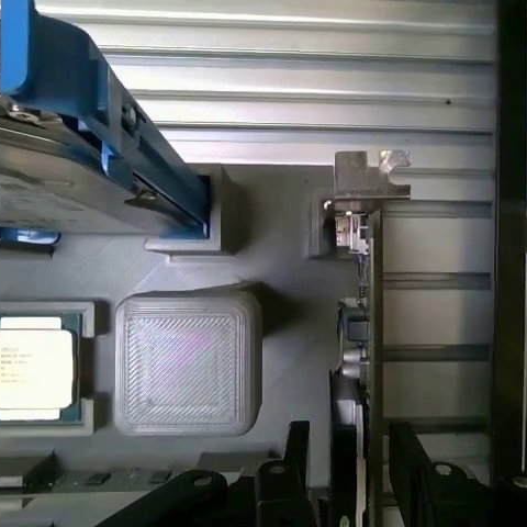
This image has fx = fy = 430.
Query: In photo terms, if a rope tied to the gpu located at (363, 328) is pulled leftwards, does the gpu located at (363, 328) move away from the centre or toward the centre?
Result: Toward the centre
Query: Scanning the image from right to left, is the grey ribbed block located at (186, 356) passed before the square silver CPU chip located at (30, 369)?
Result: Yes
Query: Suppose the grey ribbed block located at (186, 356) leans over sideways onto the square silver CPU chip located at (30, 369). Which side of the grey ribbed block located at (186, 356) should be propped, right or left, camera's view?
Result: Left
